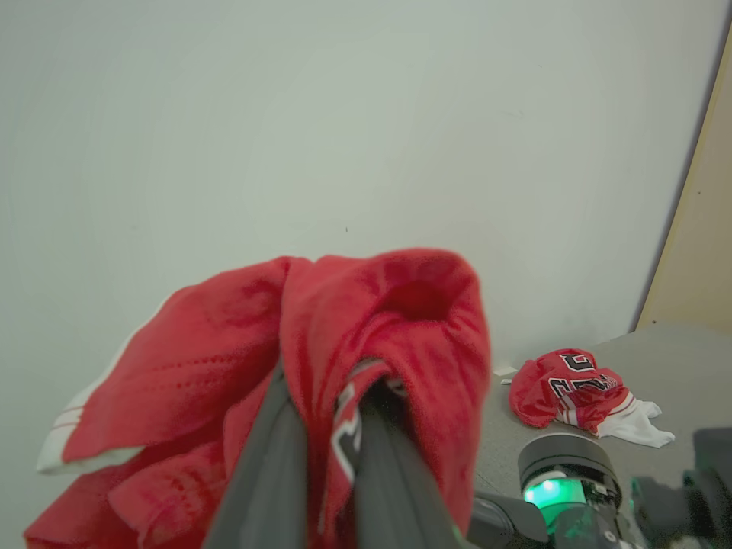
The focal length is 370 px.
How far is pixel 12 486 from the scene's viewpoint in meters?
0.47

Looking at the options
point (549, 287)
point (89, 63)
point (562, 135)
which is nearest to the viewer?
point (89, 63)

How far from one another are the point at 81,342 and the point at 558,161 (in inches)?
44.21

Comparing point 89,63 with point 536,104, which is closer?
point 89,63

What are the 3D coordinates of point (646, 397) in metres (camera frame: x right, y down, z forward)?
(0.480, 0.212, 0.678)

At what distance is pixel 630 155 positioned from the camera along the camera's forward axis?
123.0cm

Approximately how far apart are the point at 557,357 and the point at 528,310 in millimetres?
551

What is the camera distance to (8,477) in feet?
1.53

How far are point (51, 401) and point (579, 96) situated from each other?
129.0 cm

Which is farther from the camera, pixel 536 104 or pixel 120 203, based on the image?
pixel 536 104

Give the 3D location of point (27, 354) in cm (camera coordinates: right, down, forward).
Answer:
(-47.4, 11.1, 45.1)

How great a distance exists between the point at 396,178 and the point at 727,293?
4.008 ft

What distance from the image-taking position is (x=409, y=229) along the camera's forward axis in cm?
80.1

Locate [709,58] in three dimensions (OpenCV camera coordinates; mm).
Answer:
(1137, -718, 1333)

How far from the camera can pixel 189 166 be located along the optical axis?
0.52 meters

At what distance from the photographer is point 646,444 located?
553mm

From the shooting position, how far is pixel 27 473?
1.577 feet

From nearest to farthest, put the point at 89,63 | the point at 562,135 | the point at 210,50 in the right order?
the point at 89,63
the point at 210,50
the point at 562,135

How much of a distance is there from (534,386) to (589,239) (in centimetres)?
80.8

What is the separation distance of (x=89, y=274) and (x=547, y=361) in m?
0.70

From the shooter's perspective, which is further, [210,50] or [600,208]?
[600,208]

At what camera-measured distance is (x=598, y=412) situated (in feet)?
1.85

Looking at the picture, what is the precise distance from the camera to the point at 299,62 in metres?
0.58
